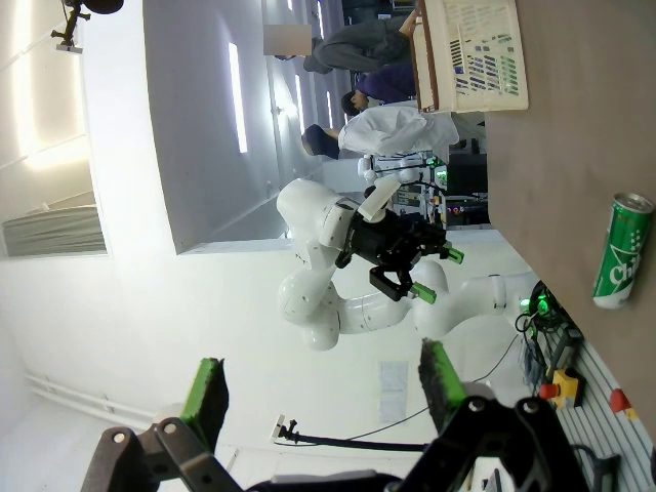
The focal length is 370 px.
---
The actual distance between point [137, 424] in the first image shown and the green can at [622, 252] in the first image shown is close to 381 cm.
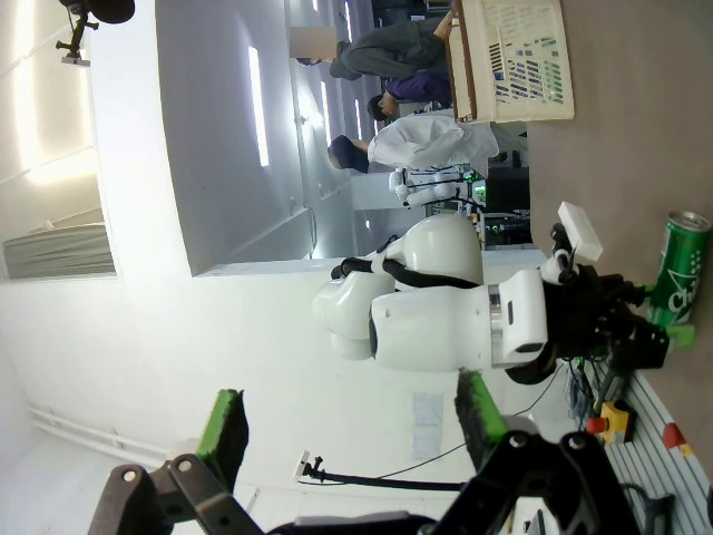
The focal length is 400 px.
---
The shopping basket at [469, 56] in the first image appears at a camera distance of 62 cm.
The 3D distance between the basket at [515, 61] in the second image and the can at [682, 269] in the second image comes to 49 cm.
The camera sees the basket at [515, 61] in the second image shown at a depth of 62 cm.
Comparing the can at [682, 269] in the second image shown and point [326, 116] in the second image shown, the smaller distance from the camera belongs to the can at [682, 269] in the second image shown.
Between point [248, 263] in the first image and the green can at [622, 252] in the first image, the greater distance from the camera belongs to point [248, 263] in the first image.
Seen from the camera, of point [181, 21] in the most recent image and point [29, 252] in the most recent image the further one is point [29, 252] in the most recent image.
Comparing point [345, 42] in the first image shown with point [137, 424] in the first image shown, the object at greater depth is point [137, 424] in the first image shown.
